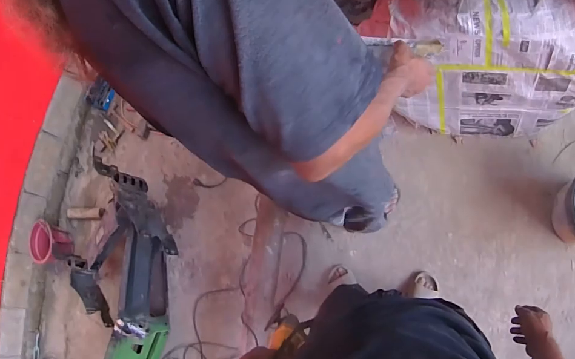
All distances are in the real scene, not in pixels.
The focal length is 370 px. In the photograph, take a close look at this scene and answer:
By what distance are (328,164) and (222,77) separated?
158mm

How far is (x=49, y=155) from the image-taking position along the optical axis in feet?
6.742

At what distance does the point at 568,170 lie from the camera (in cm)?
121.4

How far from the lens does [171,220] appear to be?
72.27 inches

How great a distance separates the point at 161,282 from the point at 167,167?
619mm

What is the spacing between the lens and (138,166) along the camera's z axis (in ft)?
6.548

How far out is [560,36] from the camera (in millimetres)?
685

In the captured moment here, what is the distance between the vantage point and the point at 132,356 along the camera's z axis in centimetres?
150.4

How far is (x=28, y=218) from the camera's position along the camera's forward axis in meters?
1.875

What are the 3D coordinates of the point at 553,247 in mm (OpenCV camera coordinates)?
(1058, 316, 1197)

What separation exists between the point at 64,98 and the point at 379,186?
2.080 meters

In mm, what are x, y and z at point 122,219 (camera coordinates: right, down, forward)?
(-814, 215, 1706)

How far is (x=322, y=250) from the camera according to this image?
155.8cm

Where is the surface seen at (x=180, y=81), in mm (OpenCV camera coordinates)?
(-93, -81, 300)

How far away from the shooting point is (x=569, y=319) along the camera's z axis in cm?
108.7
